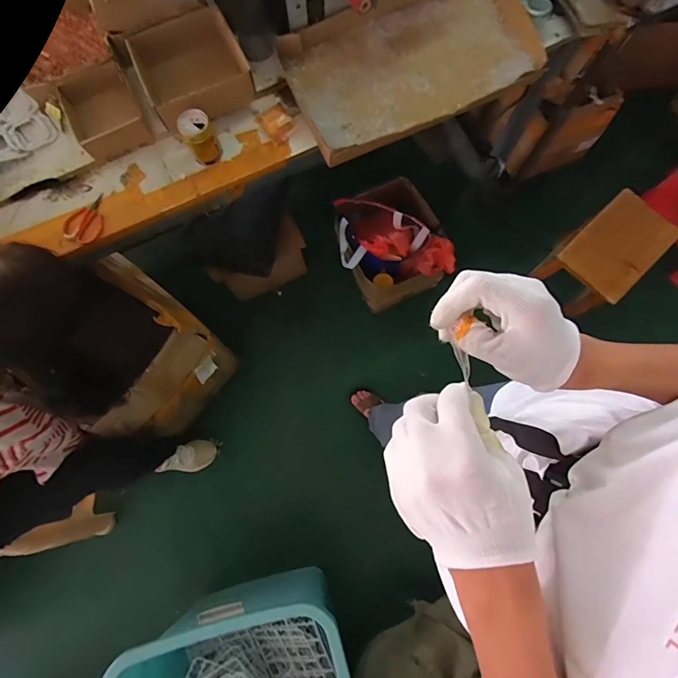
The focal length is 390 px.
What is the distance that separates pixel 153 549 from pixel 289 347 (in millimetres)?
812

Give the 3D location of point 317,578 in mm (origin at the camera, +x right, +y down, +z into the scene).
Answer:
(-63, 710, 1163)

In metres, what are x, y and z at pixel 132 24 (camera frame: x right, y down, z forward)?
(-0.401, -0.611, 0.761)

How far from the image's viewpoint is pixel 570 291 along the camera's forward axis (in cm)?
151.3

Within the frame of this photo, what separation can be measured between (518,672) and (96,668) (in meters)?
1.595

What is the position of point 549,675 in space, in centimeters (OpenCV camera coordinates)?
(13.9, 22.2, 25.9)

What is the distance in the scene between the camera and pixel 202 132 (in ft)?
2.428

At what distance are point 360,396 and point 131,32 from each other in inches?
42.49

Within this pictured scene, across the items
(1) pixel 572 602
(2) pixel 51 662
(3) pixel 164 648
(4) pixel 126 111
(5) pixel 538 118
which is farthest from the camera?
(2) pixel 51 662

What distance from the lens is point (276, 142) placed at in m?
0.798

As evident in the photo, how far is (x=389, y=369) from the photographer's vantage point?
1.336 metres

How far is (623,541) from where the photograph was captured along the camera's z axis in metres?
0.256

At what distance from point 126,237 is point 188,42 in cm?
41.6

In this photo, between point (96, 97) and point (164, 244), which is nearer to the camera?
point (96, 97)

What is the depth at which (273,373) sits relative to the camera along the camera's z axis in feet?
4.368

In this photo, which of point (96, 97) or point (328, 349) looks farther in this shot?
point (328, 349)

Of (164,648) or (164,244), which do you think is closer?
(164,648)

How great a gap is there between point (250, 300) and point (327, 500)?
0.728 m

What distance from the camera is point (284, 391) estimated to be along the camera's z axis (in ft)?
4.337

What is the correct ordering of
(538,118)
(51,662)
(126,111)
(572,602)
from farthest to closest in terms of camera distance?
(51,662)
(538,118)
(126,111)
(572,602)

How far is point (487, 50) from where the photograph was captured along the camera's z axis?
0.816 meters

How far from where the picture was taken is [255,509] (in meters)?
1.339

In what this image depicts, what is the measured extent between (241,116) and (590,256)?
0.948 metres
